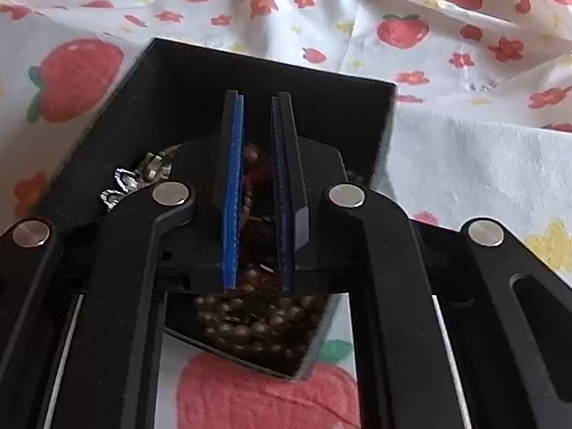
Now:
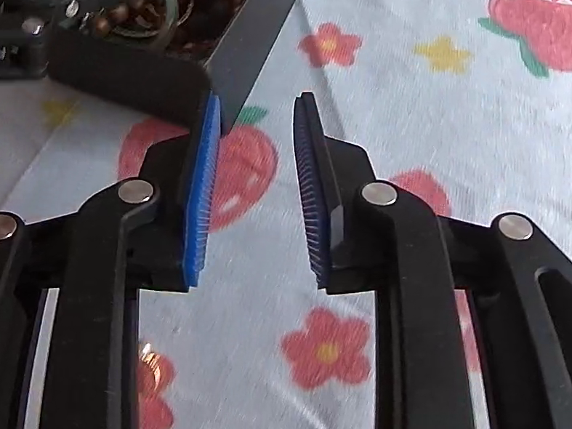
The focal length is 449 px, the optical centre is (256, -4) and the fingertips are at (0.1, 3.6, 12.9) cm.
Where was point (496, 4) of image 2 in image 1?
out of view
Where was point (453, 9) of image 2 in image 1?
[567, 176]
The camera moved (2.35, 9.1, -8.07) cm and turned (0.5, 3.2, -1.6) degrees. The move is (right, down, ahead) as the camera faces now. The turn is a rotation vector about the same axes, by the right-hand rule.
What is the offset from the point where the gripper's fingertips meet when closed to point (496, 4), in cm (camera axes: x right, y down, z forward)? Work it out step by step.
Match in image 1: out of view, so can't triangulate
Depth by eye ≈ 26.4 cm
Right of the camera ≈ 15.7 cm
Down from the camera ≈ 0.5 cm
From the fingertips = (right, down, depth) - fingertips = (15.7, 0.5, 26.4) - (0.1, 3.6, 12.9) = (15.6, -3.1, 13.5) cm
Is that point where the fingertips would close? no
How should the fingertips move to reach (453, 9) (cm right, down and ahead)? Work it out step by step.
Match in image 1: (567, 176)
Lens distortion: too large to triangulate
Depth by eye ≈ 26.6 cm
Right of the camera ≈ 12.6 cm
Down from the camera ≈ 0.9 cm
From the fingertips = (right, down, depth) - fingertips = (12.6, 0.9, 26.6) - (0.1, 3.6, 12.9) = (12.5, -2.7, 13.7) cm
Is that point where the fingertips would close? no
